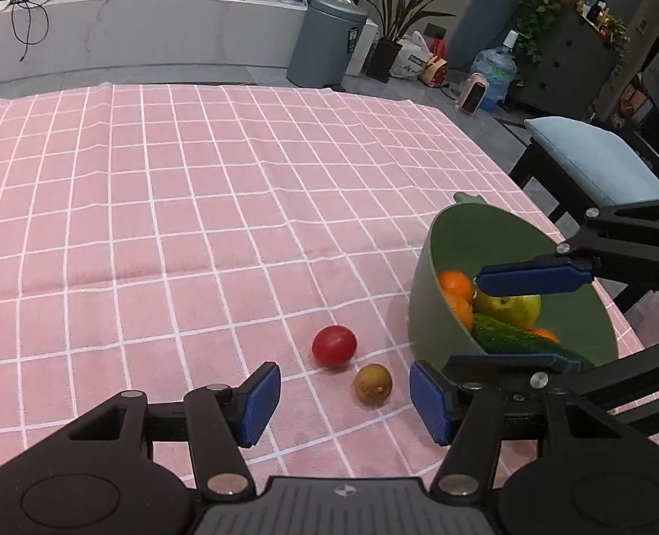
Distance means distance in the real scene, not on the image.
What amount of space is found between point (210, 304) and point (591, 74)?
3.453 metres

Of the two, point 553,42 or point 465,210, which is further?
point 553,42

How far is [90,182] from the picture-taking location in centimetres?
31.1

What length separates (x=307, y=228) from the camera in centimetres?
35.7

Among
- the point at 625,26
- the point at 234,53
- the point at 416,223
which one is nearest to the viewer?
the point at 416,223

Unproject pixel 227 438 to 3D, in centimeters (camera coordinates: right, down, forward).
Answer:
(-2.2, 3.7, 7.8)

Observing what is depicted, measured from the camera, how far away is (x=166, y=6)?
3.903 ft

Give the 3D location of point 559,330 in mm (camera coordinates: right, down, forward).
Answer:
(222, 60, 330)

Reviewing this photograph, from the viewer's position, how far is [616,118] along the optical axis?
3359 mm

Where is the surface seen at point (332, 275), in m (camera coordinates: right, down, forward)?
(0.003, 0.007, 0.328)

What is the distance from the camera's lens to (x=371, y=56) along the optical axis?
1.844 meters

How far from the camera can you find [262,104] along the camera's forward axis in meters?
0.497

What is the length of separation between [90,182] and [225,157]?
0.473 ft

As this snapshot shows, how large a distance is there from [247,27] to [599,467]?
177.3 cm

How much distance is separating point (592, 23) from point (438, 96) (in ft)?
5.116

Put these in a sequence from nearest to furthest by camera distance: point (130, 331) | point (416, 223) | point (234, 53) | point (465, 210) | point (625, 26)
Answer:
point (130, 331), point (465, 210), point (416, 223), point (234, 53), point (625, 26)

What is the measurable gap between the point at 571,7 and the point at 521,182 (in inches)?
88.94

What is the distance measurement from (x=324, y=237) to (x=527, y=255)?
0.645 feet

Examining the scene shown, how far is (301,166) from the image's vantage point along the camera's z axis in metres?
0.423

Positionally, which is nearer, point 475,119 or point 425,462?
point 425,462

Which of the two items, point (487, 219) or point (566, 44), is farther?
point (566, 44)

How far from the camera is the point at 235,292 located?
286 mm

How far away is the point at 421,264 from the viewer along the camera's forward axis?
0.266 meters
